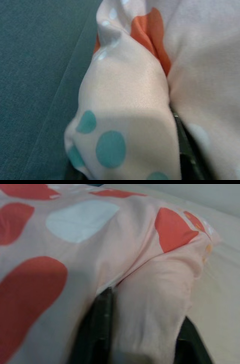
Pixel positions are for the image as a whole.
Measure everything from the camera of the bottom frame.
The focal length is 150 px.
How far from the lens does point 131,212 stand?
0.113 m

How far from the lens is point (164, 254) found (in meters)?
0.108

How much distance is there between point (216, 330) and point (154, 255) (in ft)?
0.719

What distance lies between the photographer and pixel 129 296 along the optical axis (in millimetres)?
80

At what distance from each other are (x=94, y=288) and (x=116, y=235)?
1.64 inches

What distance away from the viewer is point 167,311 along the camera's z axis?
0.224ft

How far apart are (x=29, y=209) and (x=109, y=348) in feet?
0.336

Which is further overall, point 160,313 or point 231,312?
point 231,312

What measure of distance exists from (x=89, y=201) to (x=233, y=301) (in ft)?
1.049

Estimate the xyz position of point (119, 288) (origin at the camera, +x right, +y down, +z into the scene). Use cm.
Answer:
(0.0, 1.0, 9.0)

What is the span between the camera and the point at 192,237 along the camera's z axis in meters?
0.126

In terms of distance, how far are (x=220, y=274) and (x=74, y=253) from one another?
0.353m

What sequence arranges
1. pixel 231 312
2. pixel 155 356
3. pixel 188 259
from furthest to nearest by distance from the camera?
1. pixel 231 312
2. pixel 188 259
3. pixel 155 356

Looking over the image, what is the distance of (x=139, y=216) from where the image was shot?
0.114 meters

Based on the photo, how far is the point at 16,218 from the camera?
0.310 feet

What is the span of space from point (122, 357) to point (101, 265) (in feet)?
0.157

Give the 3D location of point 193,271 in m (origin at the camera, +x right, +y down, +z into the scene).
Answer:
(0.056, 0.000, 0.115)

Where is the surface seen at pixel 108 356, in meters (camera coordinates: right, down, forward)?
(-0.005, 0.035, 0.061)

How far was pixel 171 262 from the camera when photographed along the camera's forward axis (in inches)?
4.13

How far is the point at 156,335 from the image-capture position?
0.062 meters

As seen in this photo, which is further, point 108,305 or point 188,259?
point 188,259

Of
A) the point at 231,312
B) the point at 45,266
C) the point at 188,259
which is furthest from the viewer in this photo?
the point at 231,312

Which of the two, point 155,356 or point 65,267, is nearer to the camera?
point 155,356
